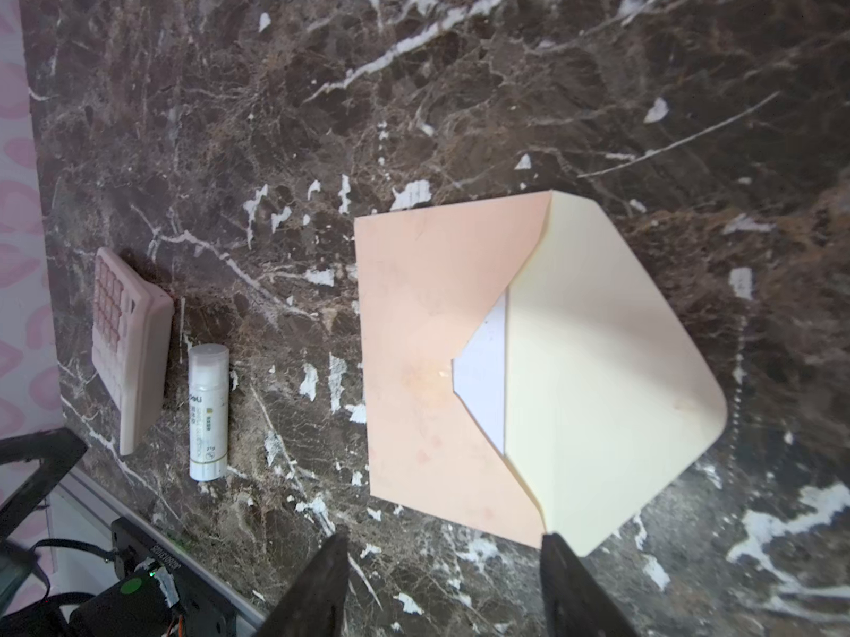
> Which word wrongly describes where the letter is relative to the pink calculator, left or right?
left
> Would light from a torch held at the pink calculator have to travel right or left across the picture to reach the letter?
right
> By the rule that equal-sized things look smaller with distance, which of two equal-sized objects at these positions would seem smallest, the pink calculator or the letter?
the pink calculator
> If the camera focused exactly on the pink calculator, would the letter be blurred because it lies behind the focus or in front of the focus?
in front of the focus
